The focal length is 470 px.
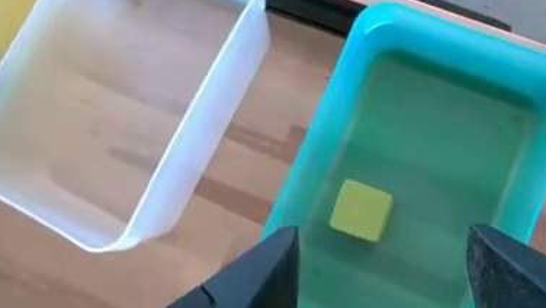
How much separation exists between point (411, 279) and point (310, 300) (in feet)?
0.221

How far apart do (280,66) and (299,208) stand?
4.35 inches

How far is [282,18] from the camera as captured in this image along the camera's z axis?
1.144ft

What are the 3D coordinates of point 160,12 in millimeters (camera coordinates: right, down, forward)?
(-83, -107, 374)

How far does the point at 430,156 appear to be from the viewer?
0.301 metres

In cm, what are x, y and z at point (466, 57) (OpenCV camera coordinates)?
(11.8, -5.9, 27.3)

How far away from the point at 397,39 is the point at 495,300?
23.4 cm

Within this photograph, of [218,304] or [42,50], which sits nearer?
[218,304]

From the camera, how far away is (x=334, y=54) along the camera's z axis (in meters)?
0.332

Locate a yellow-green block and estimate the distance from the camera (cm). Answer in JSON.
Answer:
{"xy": [362, 209], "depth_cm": 27.3}

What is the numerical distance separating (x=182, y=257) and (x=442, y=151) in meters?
0.191

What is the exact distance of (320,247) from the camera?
30.9 centimetres

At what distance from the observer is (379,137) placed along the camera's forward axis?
1.025 ft

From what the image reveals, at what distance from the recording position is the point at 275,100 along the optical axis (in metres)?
0.339

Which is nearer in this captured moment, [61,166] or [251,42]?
[251,42]

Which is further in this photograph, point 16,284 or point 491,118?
point 16,284

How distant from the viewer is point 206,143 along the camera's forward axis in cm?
32.1

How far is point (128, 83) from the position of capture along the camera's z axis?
0.369 m

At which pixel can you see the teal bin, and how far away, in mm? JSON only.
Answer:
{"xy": [532, 90], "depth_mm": 269}
